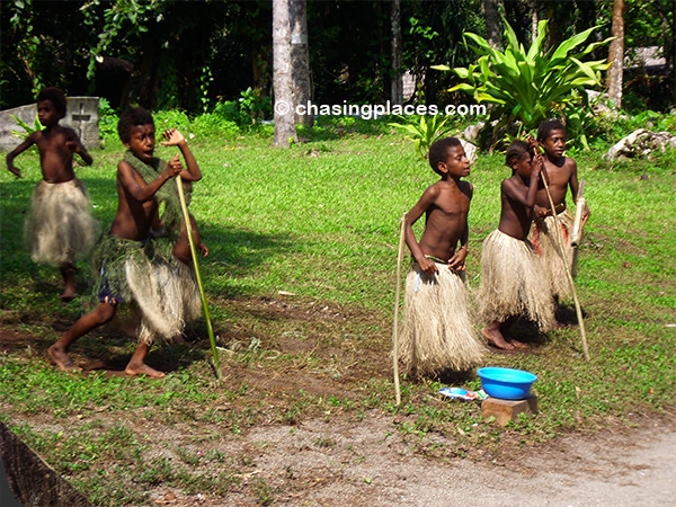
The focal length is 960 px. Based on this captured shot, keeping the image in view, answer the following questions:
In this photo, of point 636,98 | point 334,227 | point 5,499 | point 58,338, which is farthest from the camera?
point 636,98

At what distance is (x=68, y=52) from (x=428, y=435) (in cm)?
1691

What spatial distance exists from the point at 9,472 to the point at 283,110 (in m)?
11.8

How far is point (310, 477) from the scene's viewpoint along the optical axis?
13.9 feet

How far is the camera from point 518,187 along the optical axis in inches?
255

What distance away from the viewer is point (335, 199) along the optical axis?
11.2 meters

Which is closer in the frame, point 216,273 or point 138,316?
point 138,316

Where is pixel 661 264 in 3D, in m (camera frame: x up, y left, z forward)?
(-0.10, -2.97, 8.84)

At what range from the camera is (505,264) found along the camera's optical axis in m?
6.39

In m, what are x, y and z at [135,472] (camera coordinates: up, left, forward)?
(-0.94, 0.86, 4.12)

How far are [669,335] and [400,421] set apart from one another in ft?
9.11

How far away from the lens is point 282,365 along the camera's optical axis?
573cm

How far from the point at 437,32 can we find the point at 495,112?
24.9 ft

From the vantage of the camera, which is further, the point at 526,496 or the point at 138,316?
the point at 138,316

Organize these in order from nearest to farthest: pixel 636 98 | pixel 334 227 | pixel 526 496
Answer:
pixel 526 496 < pixel 334 227 < pixel 636 98

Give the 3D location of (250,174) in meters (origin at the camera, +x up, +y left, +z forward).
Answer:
(1.07, 1.17, 12.93)

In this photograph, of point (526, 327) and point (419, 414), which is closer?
point (419, 414)

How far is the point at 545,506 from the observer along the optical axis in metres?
4.08

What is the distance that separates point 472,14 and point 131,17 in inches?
461

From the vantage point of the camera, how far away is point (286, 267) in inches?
323

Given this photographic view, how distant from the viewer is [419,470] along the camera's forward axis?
4395 mm

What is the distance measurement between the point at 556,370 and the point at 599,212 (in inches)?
204

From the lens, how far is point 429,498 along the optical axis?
13.5ft
